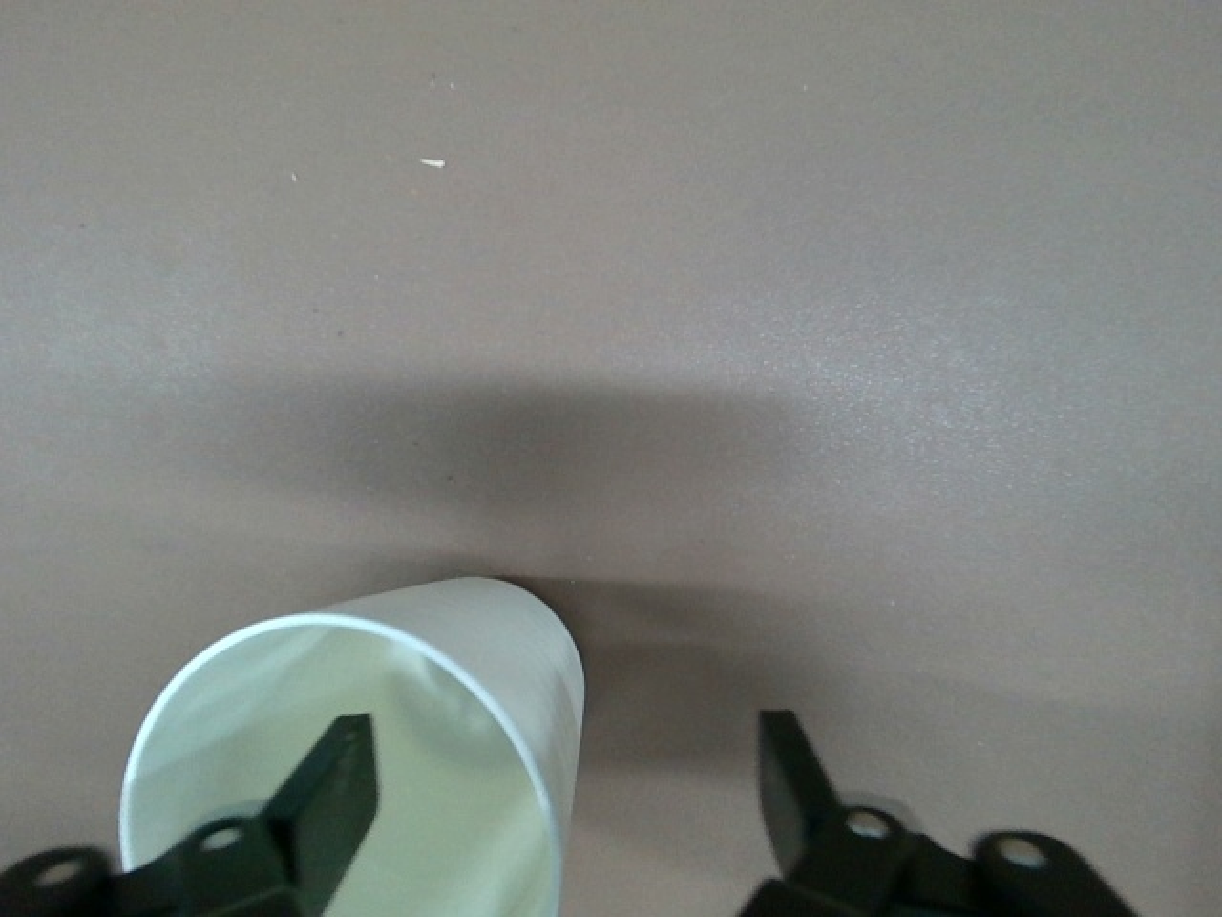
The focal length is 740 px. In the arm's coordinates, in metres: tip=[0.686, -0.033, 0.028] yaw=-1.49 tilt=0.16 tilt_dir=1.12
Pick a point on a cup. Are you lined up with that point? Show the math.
Cup: at (464, 667)
Where the gripper would land: (570, 724)
Offset right in the picture ≈ -0.007 m
Offset up in the picture ≈ 0.029 m
Picture right, in the arm's axes = (cos(yaw), sin(yaw)) = (cos(-1.49), sin(-1.49)) = (0.081, -0.997)
Picture up, in the arm's axes = (-sin(yaw), cos(yaw)) = (0.997, 0.081)
Move = offset right × picture right + offset up × picture up = -0.007 × (0.081, -0.997) + 0.029 × (0.997, 0.081) = (0.028, 0.009) m
New position = tip + move = (0.686, -0.033) + (0.028, 0.009) = (0.714, -0.024) m
Length of the move = √(0.028² + 0.009²) = 0.029 m
Lined up (within 0.02 m)? 0.029 ≥ 0.02, so no
